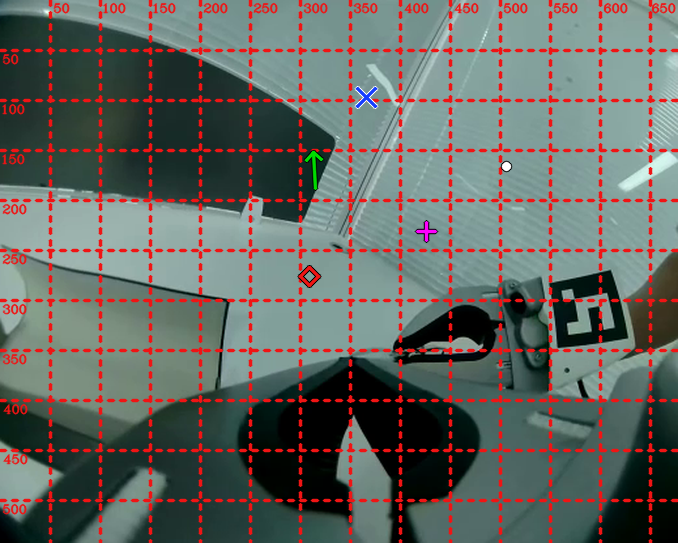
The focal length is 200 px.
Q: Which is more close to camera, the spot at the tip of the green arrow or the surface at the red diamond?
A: The surface at the red diamond.
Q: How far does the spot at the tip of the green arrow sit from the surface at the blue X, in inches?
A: 9.7 inches.
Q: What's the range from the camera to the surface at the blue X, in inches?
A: 17.0 inches.
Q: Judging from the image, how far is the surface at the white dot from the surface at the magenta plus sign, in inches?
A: 11.3 inches.
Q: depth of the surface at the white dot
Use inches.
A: 14.8 inches.
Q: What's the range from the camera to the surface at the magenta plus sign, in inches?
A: 20.3 inches.
